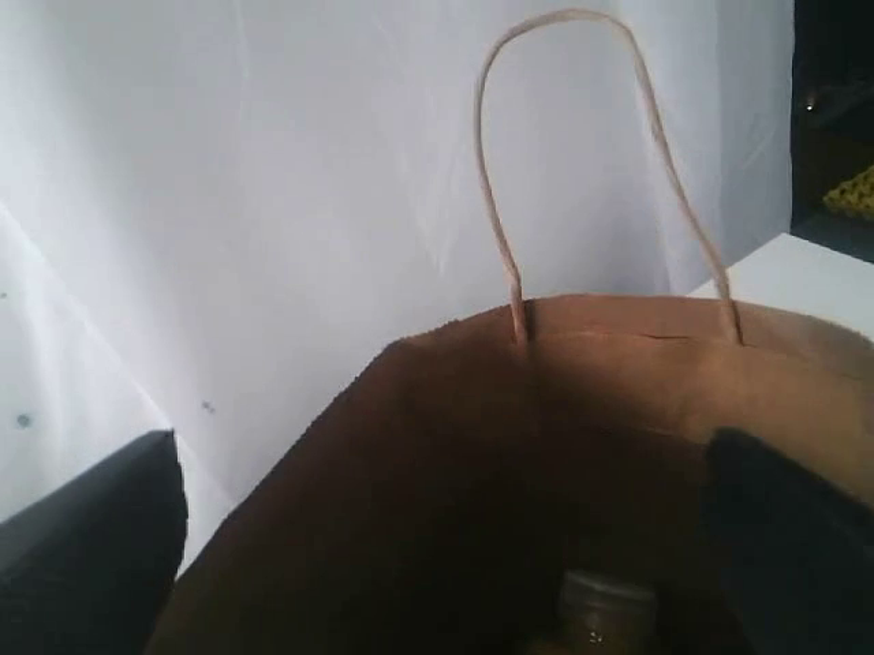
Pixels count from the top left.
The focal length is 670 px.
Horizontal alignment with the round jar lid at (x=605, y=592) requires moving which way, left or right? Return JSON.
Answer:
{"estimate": "right"}
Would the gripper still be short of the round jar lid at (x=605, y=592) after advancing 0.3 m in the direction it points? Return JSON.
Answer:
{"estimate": false}
